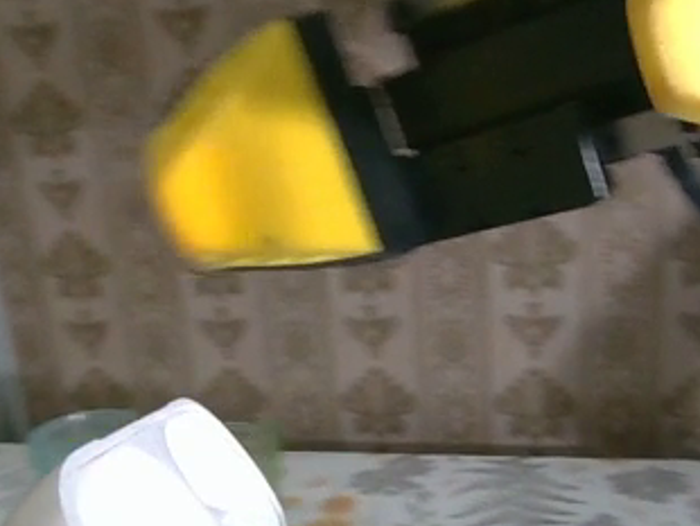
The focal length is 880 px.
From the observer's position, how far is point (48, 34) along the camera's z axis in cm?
78.7

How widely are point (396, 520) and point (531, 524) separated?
0.321 feet

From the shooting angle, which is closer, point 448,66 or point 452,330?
point 448,66

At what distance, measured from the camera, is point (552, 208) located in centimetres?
20.6

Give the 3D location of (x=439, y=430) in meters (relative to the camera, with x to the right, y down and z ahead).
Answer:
(0.081, 0.152, 0.786)

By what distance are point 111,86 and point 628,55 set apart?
66.2 cm

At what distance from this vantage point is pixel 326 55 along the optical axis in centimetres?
21.5

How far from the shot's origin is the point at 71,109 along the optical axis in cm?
79.8

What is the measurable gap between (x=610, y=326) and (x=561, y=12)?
57.2cm

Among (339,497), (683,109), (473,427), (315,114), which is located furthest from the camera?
(473,427)

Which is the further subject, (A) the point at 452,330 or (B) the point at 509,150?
(A) the point at 452,330

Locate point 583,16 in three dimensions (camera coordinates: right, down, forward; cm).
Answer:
(4.9, -5.1, 19.0)

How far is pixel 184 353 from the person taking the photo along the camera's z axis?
82.9 cm

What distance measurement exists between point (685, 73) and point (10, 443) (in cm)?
83.4

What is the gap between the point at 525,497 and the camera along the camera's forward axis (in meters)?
0.645

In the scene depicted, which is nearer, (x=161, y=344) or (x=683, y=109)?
(x=683, y=109)

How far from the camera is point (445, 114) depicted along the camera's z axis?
21.7 cm

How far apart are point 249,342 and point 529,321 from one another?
254mm

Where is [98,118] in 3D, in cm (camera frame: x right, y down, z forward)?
(-22.2, -12.6, 79.4)

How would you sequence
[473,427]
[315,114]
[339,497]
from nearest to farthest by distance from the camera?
[315,114]
[339,497]
[473,427]

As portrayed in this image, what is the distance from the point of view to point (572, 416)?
754mm

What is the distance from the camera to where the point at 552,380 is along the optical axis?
75.0 cm

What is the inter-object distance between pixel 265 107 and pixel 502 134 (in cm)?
5.5
